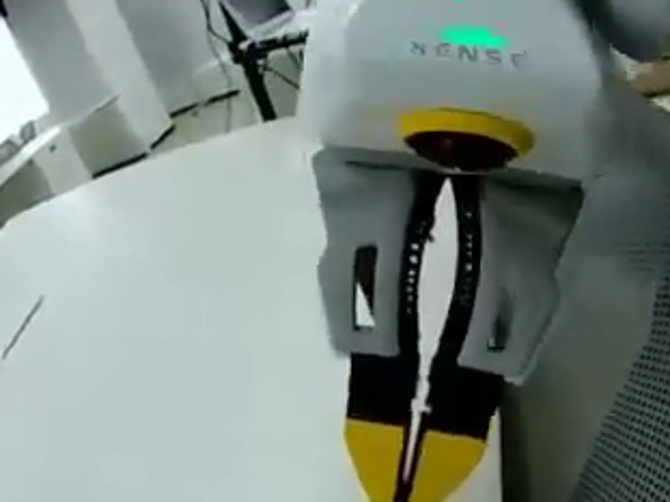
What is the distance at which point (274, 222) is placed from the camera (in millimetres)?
511

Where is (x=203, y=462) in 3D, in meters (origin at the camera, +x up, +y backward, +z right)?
(-0.139, -0.274, -0.090)

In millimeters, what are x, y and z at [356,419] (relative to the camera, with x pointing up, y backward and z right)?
(-57, -149, 8)

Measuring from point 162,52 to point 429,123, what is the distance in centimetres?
559.5

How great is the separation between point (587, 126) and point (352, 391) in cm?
11.3

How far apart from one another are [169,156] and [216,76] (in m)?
4.493

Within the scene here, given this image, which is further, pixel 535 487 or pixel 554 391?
pixel 554 391

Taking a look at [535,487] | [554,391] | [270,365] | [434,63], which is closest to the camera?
[434,63]

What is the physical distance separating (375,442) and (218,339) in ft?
0.830

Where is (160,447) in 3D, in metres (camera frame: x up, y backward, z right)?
(-0.139, -0.294, -0.129)

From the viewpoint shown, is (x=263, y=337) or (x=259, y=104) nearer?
(x=263, y=337)

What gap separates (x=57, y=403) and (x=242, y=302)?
0.703ft

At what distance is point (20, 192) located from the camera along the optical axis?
278.7 centimetres

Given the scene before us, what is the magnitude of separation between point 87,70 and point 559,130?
4954mm

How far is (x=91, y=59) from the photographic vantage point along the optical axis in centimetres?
383.3

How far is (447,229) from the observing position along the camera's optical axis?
41.1 centimetres

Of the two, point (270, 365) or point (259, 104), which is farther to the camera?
point (259, 104)

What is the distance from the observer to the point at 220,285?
0.439 m

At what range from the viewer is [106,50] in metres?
3.959

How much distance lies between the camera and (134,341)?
410 mm

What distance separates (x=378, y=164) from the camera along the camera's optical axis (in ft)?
0.448

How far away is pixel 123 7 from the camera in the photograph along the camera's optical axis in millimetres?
4407

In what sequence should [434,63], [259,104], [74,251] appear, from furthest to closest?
[259,104] > [74,251] > [434,63]
